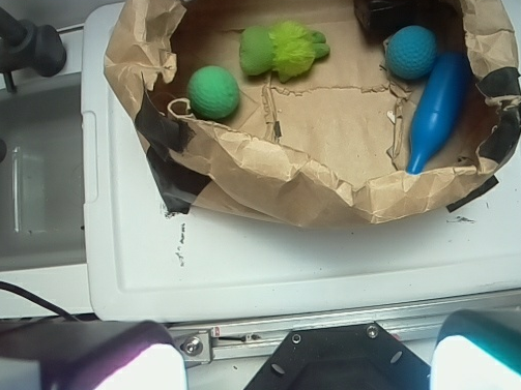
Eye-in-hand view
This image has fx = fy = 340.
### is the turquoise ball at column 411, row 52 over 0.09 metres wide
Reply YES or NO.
NO.

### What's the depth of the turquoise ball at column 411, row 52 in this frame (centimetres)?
27 centimetres.

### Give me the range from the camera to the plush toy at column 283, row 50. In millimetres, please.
269 millimetres.

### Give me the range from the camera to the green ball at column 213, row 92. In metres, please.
0.27 metres.

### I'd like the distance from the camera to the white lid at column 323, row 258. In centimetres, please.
28 centimetres.

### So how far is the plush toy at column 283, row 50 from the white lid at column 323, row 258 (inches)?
7 inches.

